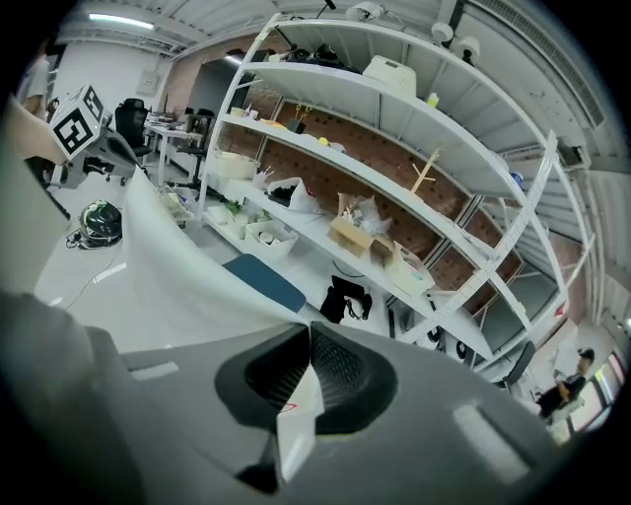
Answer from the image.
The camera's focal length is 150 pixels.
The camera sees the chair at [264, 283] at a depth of 63.0 cm.
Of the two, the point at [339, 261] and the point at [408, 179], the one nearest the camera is the point at [408, 179].
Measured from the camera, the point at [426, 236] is 112.0 cm away.
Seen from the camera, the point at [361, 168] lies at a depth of 60.2 cm.
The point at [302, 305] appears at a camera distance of 61.9 cm.
